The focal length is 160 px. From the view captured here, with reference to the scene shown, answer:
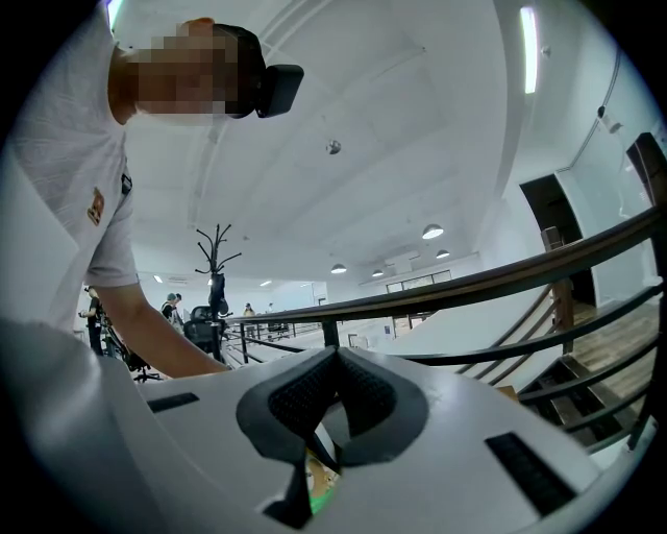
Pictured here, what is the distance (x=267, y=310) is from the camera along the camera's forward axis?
604.1 cm

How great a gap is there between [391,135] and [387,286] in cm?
642.8

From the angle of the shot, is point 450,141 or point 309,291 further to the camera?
point 309,291

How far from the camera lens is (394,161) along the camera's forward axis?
3052mm

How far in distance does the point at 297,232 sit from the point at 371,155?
3.39 m

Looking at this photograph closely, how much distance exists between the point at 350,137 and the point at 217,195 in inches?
131.26

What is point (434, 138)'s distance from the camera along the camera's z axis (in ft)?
7.92

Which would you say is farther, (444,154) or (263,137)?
(444,154)

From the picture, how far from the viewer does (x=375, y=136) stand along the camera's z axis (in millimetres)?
2470

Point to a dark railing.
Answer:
[489,287]

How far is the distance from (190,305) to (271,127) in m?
6.94

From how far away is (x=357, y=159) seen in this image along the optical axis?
117.52 inches

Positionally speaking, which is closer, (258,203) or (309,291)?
(258,203)

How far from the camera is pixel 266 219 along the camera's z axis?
445.3 centimetres

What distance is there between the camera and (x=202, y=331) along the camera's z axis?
4.858ft

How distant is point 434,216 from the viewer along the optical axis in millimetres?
5044

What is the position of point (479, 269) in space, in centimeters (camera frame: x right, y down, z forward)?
(663.2, 2.1, 574.6)

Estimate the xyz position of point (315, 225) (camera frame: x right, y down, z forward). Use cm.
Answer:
(-68.4, -145.4, 514.7)

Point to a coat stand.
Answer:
(218,265)
